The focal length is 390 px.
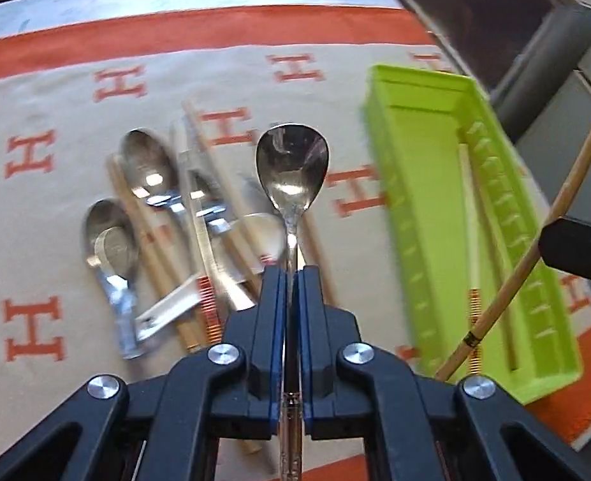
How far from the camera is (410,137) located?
0.351 metres

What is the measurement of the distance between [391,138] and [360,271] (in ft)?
0.347

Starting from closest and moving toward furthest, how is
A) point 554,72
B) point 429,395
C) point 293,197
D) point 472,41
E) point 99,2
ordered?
point 429,395
point 293,197
point 99,2
point 554,72
point 472,41

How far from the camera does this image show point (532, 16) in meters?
0.570

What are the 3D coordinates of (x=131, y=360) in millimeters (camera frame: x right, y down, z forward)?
(-103, 81, 229)

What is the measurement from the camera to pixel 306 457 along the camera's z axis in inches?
8.75

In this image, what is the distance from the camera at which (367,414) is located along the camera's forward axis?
0.239 feet

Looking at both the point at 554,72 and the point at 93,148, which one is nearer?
the point at 93,148

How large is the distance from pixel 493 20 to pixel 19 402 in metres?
0.956

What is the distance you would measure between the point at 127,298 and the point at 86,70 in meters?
0.237

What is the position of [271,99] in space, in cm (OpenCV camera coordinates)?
(-2.2, -12.8, 34.2)

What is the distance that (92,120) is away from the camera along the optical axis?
298 millimetres

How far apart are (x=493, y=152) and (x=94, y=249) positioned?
0.345 meters

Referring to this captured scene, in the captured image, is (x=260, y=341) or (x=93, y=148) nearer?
(x=260, y=341)

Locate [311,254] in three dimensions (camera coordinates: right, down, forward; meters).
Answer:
(0.011, 0.010, 0.285)

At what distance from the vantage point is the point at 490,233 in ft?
1.048

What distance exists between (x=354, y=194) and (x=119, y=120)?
210 millimetres

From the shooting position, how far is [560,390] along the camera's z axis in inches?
10.36

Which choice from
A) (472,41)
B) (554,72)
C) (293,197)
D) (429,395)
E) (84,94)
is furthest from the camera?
(472,41)

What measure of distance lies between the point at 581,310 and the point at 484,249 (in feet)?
0.424

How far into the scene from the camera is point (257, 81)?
1.146ft

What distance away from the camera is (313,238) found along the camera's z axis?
29.0 centimetres
